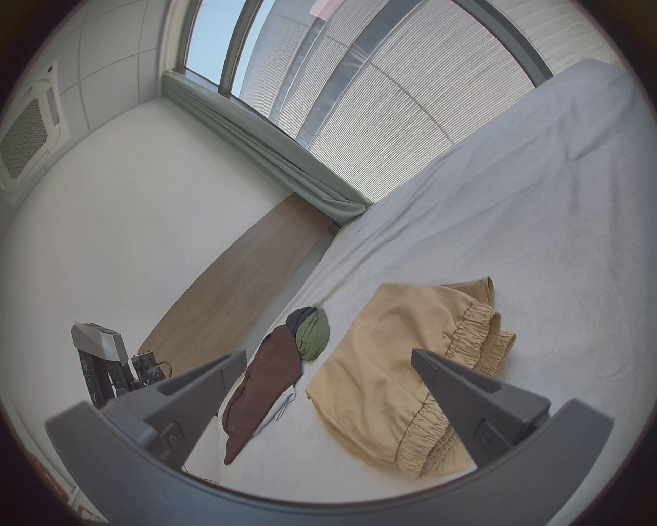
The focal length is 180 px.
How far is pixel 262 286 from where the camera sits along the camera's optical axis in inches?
38.67

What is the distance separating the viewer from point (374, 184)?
110.7 centimetres

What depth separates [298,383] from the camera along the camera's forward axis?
0.367 metres

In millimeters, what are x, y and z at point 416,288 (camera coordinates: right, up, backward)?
(127, -34, -234)

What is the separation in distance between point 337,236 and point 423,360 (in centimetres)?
120.1

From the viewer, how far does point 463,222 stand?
0.288 metres

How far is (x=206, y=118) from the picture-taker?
1029 millimetres

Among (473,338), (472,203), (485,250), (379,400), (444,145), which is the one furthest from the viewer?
(444,145)

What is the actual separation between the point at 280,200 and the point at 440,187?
42.87 inches

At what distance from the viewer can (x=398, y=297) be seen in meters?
0.258

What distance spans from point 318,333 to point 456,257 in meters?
0.345

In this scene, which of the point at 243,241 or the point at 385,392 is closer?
the point at 385,392

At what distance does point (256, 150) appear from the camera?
111.5cm

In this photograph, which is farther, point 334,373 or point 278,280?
point 278,280

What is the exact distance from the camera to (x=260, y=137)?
1.050 m

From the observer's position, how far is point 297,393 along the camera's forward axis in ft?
1.111

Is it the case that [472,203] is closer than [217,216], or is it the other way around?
[472,203]

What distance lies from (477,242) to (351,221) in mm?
1049

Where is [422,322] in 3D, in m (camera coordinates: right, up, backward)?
(0.105, -0.064, -0.176)

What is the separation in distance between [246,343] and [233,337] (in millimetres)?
73

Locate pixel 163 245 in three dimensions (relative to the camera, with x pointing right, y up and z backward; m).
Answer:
(-0.946, 0.110, -0.795)

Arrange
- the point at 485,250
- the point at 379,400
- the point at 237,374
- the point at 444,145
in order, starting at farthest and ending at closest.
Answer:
the point at 444,145
the point at 485,250
the point at 379,400
the point at 237,374

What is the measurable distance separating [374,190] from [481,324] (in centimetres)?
117.2
